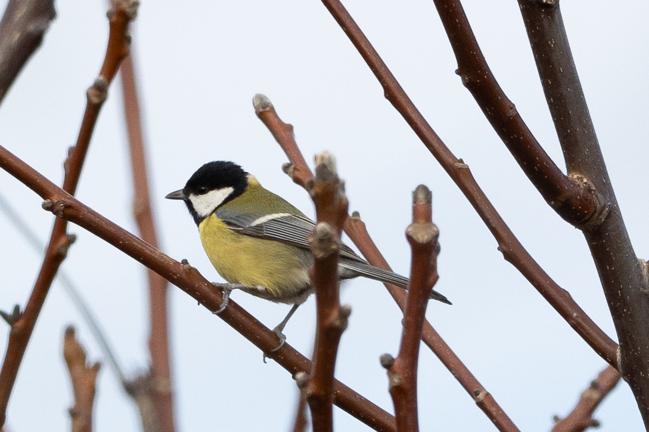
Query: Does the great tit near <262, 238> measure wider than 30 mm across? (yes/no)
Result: Yes
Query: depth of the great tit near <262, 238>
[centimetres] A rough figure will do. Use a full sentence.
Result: The great tit near <262, 238> has a depth from the camera of 53 cm.
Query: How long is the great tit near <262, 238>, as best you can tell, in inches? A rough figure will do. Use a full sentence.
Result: The longest side of the great tit near <262, 238> is approximately 5 in.
